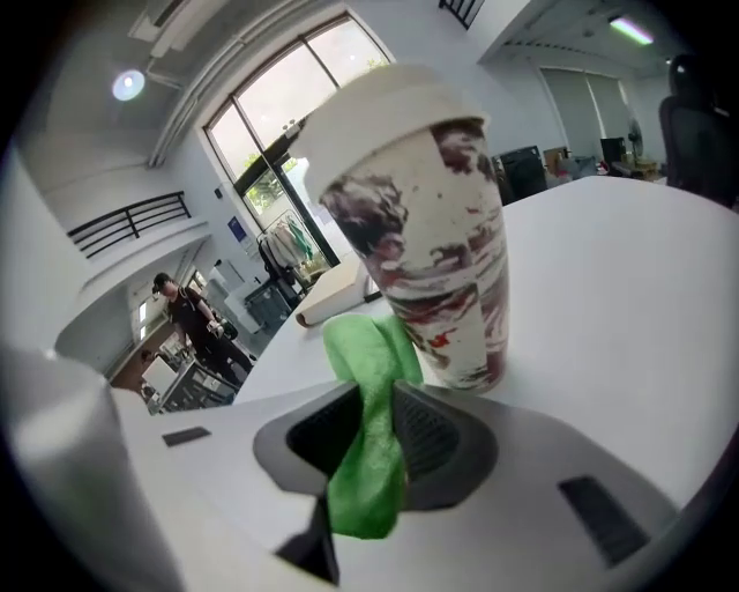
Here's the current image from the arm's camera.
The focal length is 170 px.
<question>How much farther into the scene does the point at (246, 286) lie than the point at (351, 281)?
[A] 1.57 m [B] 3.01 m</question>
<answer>B</answer>
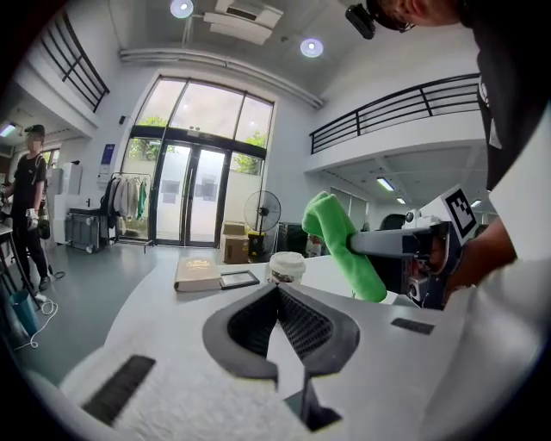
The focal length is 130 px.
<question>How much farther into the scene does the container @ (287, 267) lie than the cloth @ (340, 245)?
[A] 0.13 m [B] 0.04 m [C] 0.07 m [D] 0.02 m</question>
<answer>A</answer>
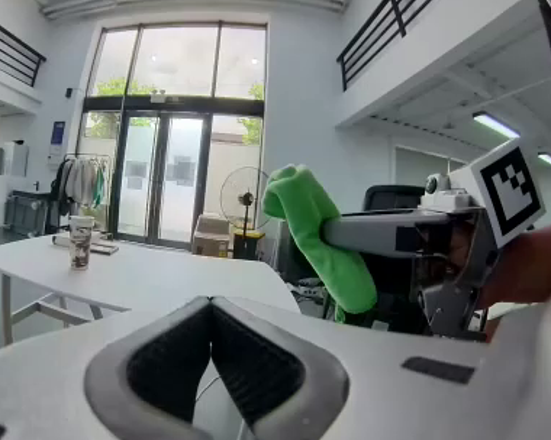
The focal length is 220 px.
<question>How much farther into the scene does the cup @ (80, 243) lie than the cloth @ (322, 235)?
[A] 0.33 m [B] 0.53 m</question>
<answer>A</answer>
